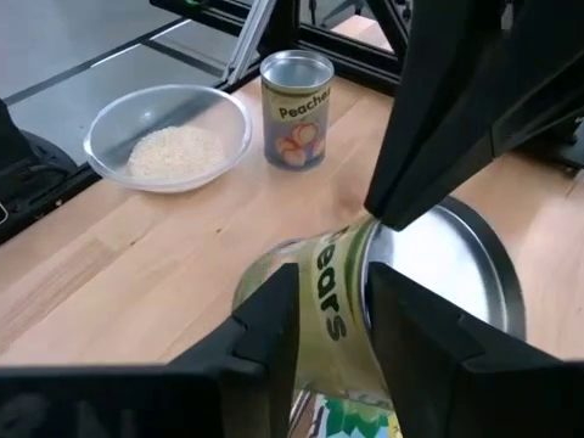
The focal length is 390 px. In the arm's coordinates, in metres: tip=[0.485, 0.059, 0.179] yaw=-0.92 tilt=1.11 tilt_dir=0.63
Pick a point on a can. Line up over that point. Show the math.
Can: pixel (296, 71)
Going straight down, the gripper lands at: (337, 285)
Gap right in the image: about -0.011 m
Gap up in the image: about 0.287 m
Image right, in the arm's axes = (cos(yaw), sin(yaw)) = (cos(-0.92), sin(-0.92)) = (0.606, -0.796)
Image up, in the arm's axes = (-sin(yaw), cos(yaw)) = (0.796, 0.606)
Move = gap right * image right + gap up * image up = -0.011 * (0.606, -0.796) + 0.287 * (0.796, 0.606) = (0.222, 0.183) m
New position = tip + move = (0.485, 0.059) + (0.222, 0.183) = (0.707, 0.242) m
Length of the move = sqrt(0.222^2 + 0.183^2) = 0.288 m
Lined up already (within 0.02 m)? 0.288 >= 0.02, so no
